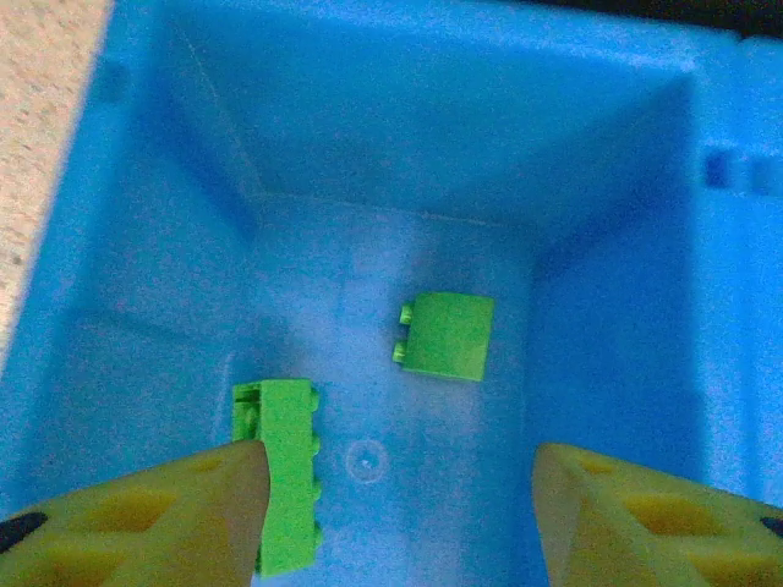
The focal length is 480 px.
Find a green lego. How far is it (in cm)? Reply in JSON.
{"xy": [447, 345], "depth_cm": 17.8}
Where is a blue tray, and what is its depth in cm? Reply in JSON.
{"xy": [289, 168], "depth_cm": 18.6}
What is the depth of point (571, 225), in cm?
17.6
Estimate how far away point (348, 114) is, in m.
0.15
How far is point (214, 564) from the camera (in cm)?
6.8
